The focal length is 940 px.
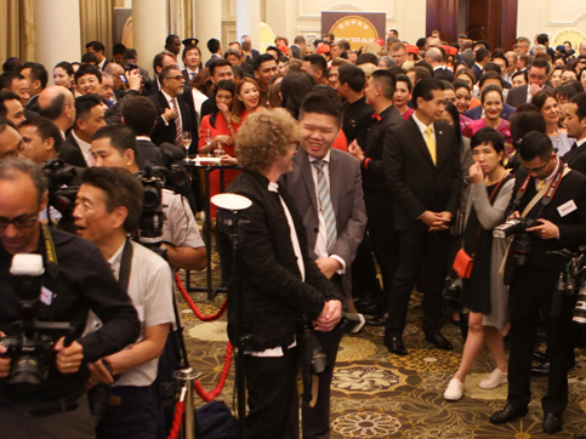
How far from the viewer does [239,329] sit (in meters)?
3.47

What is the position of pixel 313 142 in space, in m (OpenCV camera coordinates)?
(0.11, -0.39, 4.84)

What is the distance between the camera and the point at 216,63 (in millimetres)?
9475

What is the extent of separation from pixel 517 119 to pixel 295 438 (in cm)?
265

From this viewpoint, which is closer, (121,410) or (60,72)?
(121,410)

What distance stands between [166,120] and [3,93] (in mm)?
2747

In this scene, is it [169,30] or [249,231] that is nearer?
[249,231]

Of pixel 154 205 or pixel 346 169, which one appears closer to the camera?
pixel 154 205

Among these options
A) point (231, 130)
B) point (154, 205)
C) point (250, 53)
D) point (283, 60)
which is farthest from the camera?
point (250, 53)

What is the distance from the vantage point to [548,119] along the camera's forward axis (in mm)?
6539

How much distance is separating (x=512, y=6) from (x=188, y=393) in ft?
74.8

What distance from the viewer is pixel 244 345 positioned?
3879mm

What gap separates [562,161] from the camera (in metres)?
5.65

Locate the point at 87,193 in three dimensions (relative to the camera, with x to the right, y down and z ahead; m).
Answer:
(-0.68, -0.09, 3.37)

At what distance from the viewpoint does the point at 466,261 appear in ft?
17.4

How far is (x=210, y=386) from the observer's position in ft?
18.6

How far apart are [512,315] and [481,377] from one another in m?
1.00

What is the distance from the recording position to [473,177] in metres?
5.41

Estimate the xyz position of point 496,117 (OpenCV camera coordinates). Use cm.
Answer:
(156, -79, 710)

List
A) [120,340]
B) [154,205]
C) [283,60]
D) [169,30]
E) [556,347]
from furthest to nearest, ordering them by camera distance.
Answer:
[169,30], [283,60], [556,347], [154,205], [120,340]

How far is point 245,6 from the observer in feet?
71.9

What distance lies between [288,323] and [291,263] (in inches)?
9.7

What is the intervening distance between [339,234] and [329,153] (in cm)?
45
